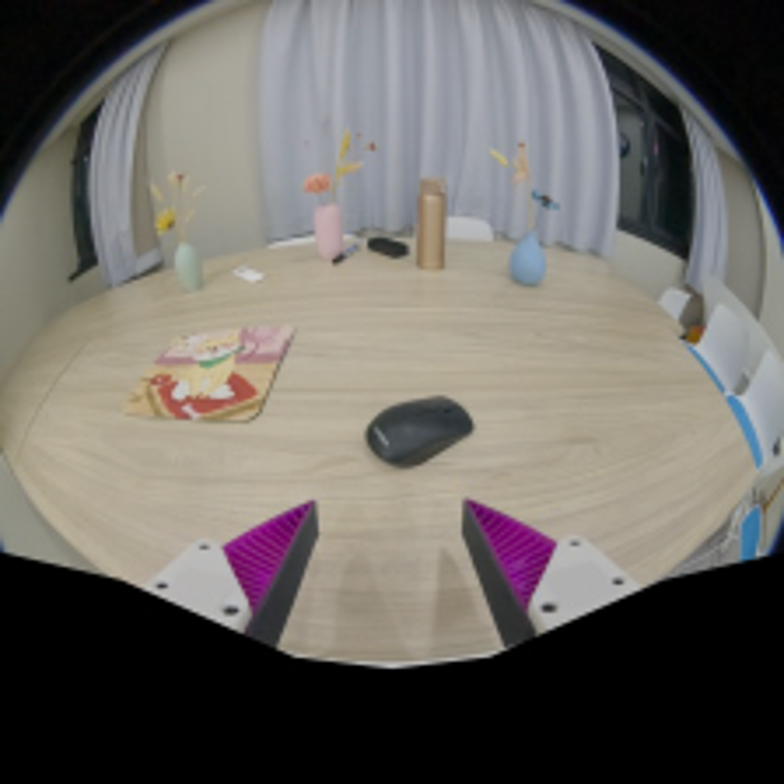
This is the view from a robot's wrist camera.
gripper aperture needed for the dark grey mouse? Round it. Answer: Approximately 6 cm
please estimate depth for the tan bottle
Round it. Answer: Approximately 60 cm
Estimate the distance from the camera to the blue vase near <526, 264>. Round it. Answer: Approximately 57 cm
